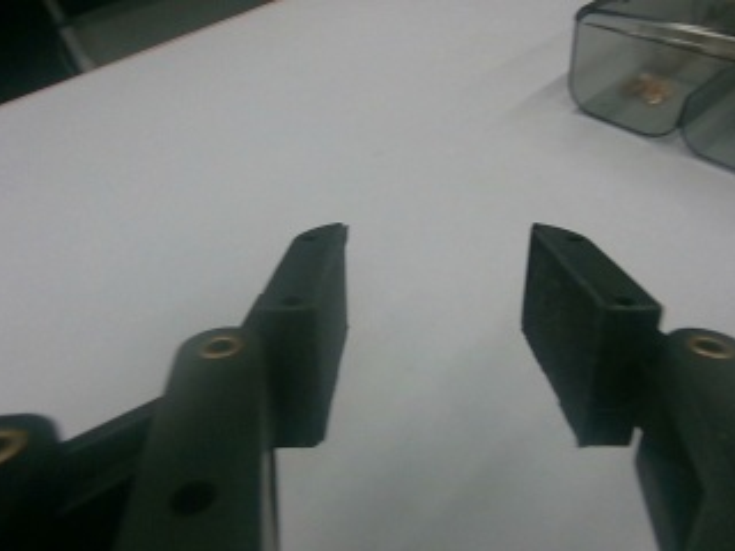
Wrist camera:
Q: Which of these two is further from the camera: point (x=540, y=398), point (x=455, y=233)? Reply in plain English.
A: Point (x=455, y=233) sits farther back.
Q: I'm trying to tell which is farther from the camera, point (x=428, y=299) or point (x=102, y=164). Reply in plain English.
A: Point (x=102, y=164) is further.
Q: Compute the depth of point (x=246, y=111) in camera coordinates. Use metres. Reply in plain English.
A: Depth: 0.308 m.
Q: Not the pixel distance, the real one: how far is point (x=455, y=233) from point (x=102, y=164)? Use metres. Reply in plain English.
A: I get 0.205 m.
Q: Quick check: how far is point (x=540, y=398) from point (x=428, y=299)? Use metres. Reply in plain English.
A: I get 0.054 m.
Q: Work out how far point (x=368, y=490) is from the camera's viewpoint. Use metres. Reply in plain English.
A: 0.138 m from the camera.
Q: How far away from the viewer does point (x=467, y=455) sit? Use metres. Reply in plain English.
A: Close to 0.139 m.
